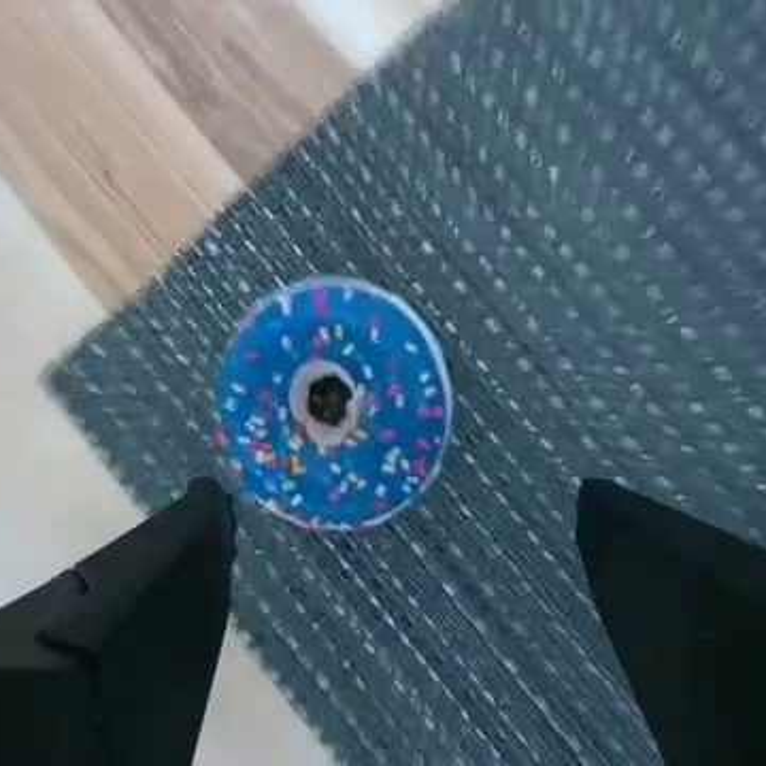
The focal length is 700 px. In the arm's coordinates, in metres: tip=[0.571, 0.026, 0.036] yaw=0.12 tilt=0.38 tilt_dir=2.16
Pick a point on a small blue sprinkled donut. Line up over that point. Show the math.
Small blue sprinkled donut: at (335, 426)
Spot straight below the gripper: (422, 482)
Gap right in the image ≈ -0.017 m
Gap up in the image ≈ 0.010 m
Image right, in the arm's axes = (cos(yaw), sin(yaw)) = (cos(0.12), sin(0.12)) = (0.993, 0.120)
Image up, in the arm's axes = (-sin(yaw), cos(yaw)) = (-0.120, 0.993)
Move = gap right · image right + gap up · image up = -0.017 · (0.993, 0.120) + 0.010 · (-0.120, 0.993) = (-0.018, 0.008) m
Goal = tip + move = (0.571, 0.026) + (-0.018, 0.008) = (0.553, 0.034) m
Distance to move = √((-0.018)² + 0.008²) = 0.01970 m
Already lined up (within 0.02 m)? 0.01970 < 0.02, so yes
